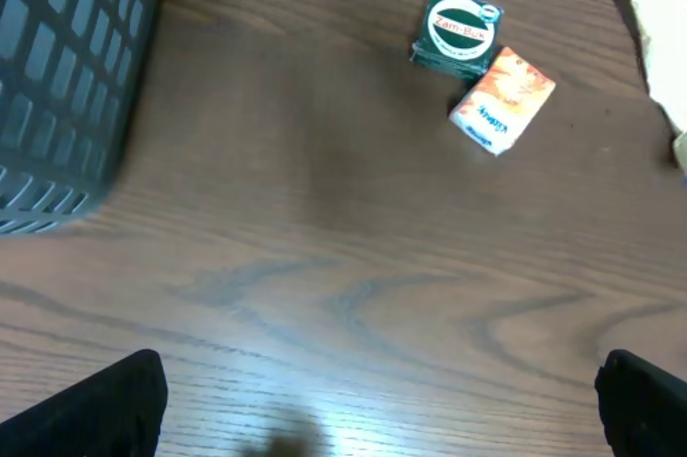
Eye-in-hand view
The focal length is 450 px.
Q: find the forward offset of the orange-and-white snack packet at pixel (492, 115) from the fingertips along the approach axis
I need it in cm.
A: 28.3 cm from the fingertips.
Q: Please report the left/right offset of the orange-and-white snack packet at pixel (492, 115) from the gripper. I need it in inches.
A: It comes to 3.6 in to the right.
